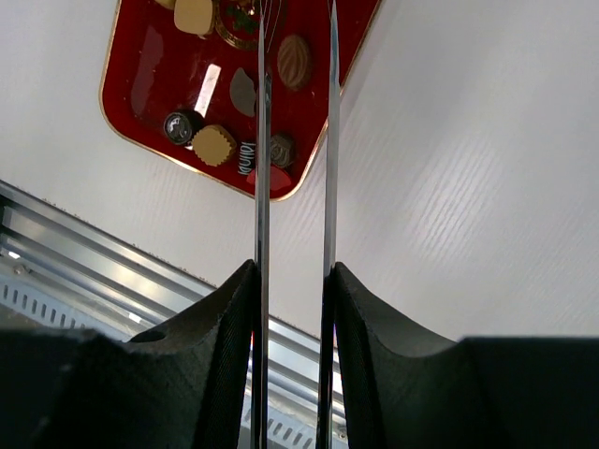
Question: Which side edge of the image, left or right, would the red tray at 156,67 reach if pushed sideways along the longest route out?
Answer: right

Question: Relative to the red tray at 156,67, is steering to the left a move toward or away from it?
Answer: toward

